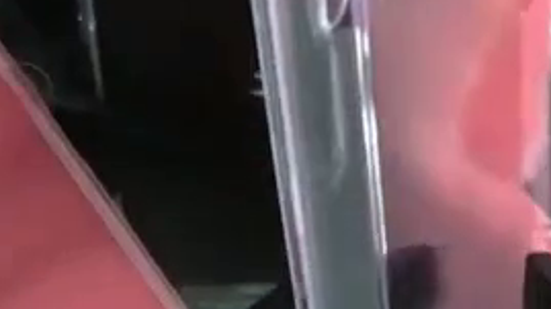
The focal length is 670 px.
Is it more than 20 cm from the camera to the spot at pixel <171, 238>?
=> no
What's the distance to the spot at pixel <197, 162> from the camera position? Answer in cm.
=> 15.6 cm
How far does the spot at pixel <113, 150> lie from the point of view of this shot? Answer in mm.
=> 149 mm
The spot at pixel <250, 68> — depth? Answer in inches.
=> 6.0 in
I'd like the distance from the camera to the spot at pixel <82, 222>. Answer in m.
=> 0.149 m
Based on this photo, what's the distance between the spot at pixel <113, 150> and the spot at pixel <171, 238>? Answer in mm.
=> 25 mm
